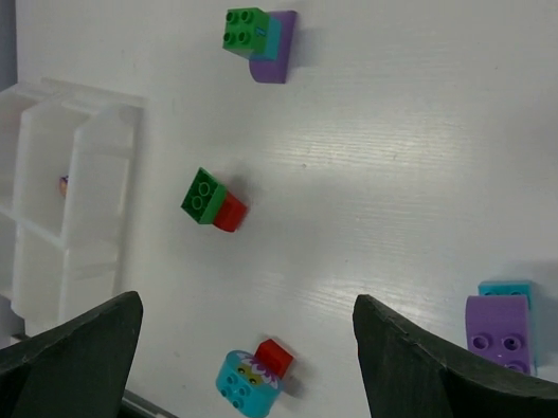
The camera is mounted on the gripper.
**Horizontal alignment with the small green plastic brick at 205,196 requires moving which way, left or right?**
left

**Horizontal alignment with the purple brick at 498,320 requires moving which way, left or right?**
right

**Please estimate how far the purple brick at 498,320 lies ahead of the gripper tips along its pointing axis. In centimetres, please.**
4.3 centimetres

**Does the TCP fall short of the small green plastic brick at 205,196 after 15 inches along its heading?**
nope

